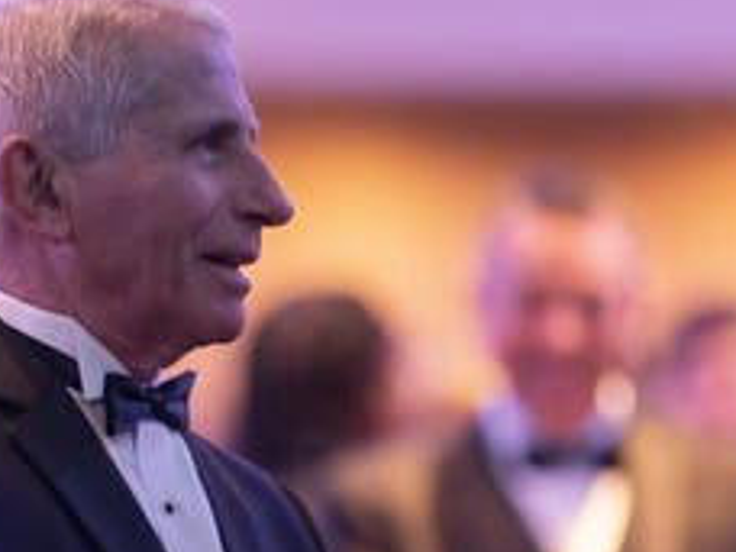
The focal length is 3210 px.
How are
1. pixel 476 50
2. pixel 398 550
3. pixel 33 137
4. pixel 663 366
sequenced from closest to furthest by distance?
pixel 33 137
pixel 398 550
pixel 663 366
pixel 476 50

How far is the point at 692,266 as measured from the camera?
13675 millimetres

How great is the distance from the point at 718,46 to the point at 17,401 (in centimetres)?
993

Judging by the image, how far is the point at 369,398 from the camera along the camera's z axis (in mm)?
5924

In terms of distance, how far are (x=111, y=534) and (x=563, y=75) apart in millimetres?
10207

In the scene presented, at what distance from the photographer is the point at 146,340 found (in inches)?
114

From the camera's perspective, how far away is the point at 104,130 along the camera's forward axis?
2837 mm

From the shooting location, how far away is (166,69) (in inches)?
112

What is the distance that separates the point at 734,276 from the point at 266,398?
312 inches

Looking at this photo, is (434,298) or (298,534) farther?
(434,298)

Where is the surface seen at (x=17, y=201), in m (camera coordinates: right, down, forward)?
(-0.31, -0.07, 2.86)

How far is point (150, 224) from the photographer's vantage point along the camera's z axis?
112 inches

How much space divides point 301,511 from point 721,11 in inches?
375

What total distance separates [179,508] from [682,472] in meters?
2.22

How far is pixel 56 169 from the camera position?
2845 millimetres

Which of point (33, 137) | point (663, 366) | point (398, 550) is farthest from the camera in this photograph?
point (663, 366)

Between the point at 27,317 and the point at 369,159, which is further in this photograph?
the point at 369,159

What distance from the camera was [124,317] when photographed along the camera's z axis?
287cm

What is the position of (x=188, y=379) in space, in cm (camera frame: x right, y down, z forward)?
(-16, 9, 295)

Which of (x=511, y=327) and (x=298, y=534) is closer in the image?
(x=298, y=534)

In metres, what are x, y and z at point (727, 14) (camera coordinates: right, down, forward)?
(1.41, -1.02, 12.49)

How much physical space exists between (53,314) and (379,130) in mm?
10766

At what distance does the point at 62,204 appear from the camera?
112 inches
